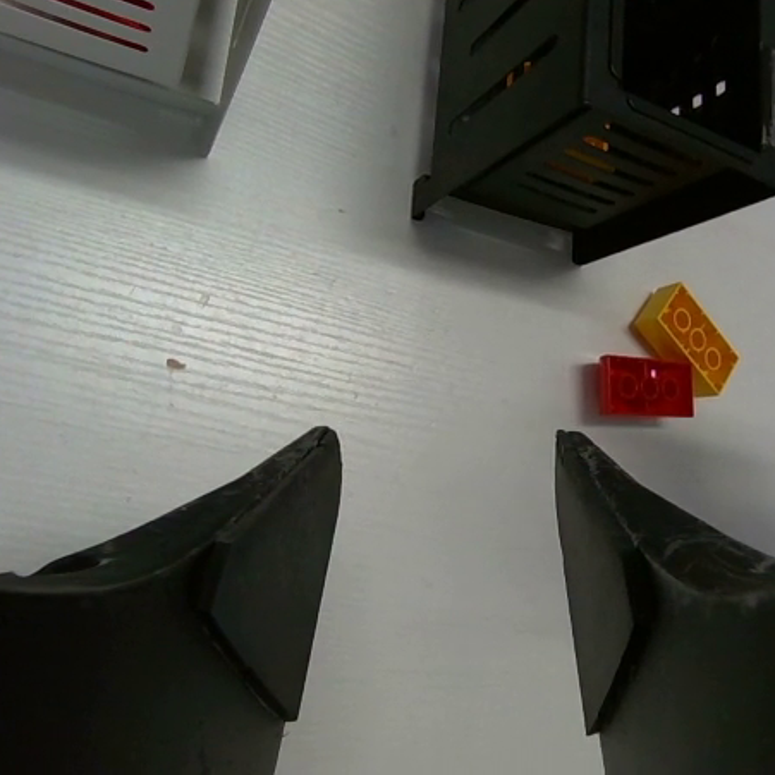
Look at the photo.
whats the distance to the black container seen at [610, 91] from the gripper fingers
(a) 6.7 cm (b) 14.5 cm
(b) 14.5 cm
